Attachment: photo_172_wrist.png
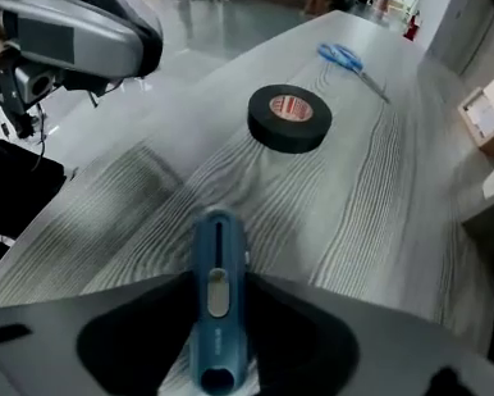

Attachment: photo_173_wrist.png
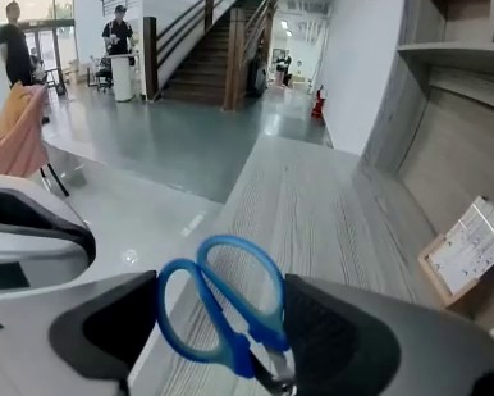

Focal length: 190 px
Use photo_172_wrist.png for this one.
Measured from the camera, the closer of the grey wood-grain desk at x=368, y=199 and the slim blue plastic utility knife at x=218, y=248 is the slim blue plastic utility knife.
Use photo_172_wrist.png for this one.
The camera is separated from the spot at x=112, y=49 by 5.8 cm.
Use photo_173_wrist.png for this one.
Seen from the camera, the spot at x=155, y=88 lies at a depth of 257.0 cm.
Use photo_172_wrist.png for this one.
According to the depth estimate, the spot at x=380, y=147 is 17.1 cm from the camera.
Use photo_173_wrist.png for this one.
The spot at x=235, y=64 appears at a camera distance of 209.5 cm.
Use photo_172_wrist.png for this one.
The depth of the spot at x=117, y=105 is 119.5 cm.
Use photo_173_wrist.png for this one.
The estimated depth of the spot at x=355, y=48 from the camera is 125.9 cm.
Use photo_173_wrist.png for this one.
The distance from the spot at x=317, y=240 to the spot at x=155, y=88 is 328.4 cm.
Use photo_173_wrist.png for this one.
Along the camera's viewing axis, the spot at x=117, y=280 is 6.6 cm out.
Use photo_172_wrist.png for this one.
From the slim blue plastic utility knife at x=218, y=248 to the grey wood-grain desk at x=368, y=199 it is 12.1 cm.
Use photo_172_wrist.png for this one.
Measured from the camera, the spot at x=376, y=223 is 13.5 cm away.
